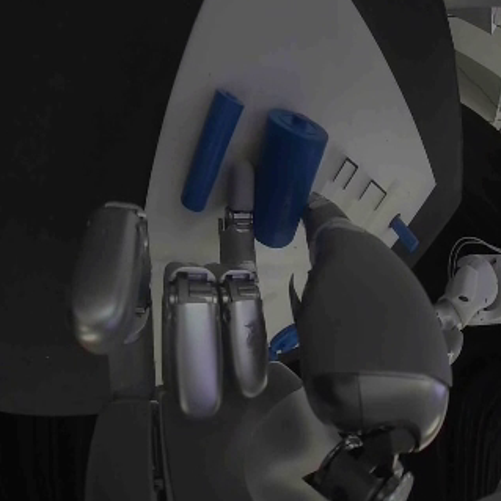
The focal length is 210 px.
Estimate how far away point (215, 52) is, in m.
0.078
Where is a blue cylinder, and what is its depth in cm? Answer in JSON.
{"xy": [294, 148], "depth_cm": 9.6}
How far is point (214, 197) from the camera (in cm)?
12.3
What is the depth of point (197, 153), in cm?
9.2
